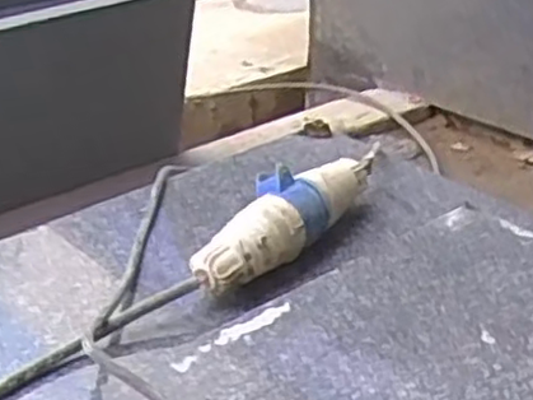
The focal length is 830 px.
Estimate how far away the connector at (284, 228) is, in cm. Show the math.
Edge pixels: (216, 296), (375, 143)
Real size ≈ 17.2 cm
Apparent size = √((375 − 216)² + (296 − 143)²) = 221 px
Distance = focal length × real size / apparent size = 830 × 17.2 / 221 = 64.6 cm
